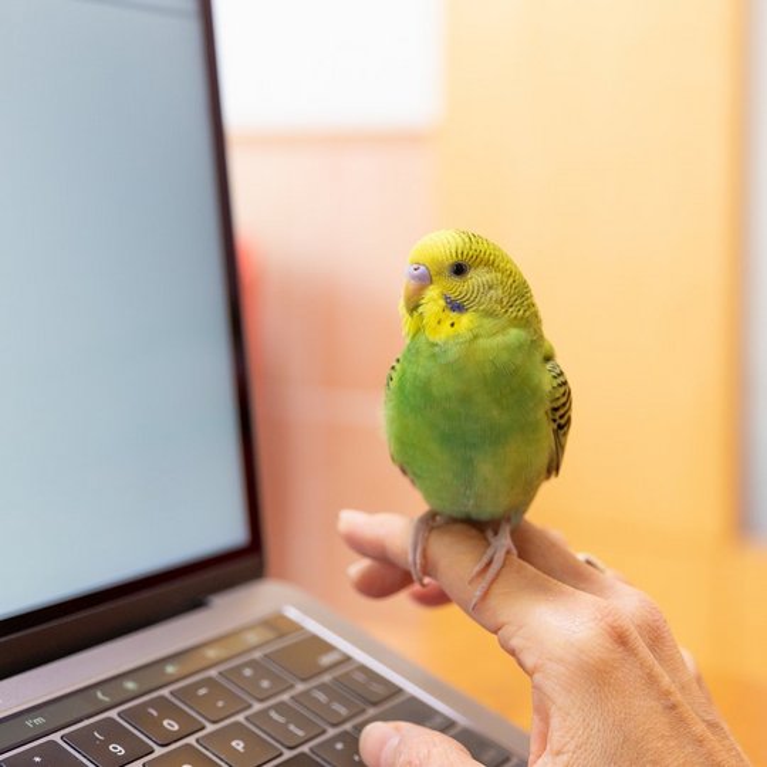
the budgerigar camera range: 35.2 cm
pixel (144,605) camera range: 40.7 cm
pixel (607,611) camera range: 35.2 cm
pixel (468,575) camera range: 37.1 cm
